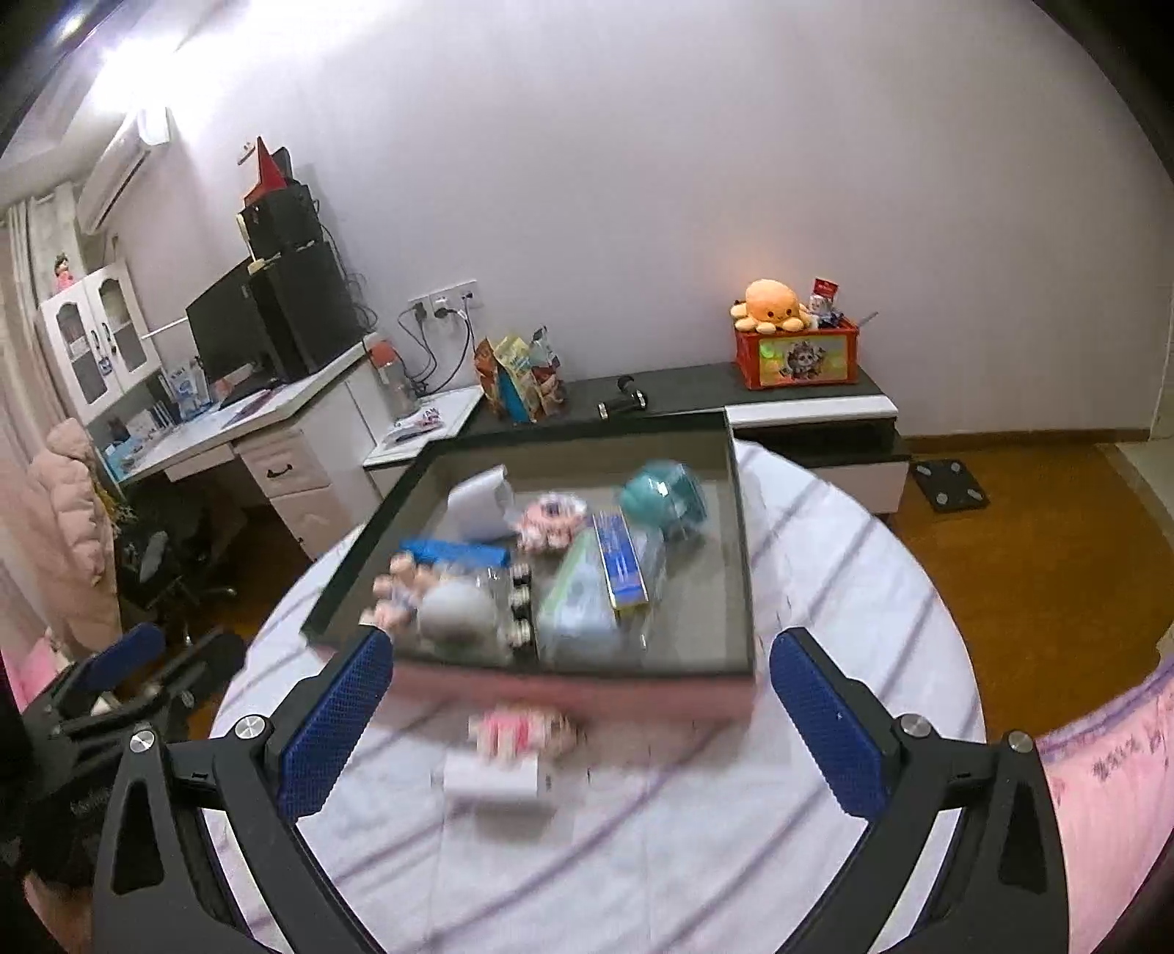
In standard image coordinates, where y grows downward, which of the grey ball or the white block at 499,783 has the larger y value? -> the white block
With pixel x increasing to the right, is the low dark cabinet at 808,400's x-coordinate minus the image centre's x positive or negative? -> positive
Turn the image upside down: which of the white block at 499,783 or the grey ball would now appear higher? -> the white block
